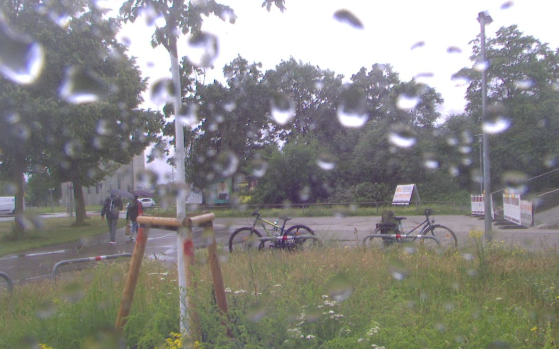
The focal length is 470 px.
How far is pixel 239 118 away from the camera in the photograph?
54486 mm

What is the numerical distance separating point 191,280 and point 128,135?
22011mm

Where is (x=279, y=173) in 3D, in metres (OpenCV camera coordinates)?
(0.08, -0.04, 42.96)

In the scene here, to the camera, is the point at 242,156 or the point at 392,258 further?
the point at 242,156

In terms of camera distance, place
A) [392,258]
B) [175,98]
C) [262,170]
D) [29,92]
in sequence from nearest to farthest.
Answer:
[175,98], [392,258], [29,92], [262,170]

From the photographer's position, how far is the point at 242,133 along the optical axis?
56.4 meters

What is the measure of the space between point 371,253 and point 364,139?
38071 mm

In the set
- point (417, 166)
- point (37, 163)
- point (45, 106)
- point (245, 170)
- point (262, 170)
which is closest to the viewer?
point (45, 106)

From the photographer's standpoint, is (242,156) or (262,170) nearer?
(262,170)

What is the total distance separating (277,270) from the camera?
707 centimetres

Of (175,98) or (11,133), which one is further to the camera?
(11,133)

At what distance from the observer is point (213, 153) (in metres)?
52.2

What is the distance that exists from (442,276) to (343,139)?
42.1 m

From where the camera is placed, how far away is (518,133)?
38.1 m

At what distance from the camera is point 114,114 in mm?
24997

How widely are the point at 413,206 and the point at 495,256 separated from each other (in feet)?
99.3

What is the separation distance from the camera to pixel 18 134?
17.3m

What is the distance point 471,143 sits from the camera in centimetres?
4186

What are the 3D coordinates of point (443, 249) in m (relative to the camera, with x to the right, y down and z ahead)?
(3.10, 1.36, 8.64)

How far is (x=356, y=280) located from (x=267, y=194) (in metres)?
34.8

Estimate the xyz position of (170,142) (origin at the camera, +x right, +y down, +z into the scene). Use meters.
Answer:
(-11.74, -3.32, 52.05)

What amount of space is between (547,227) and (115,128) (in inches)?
846

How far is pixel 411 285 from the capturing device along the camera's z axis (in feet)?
18.1
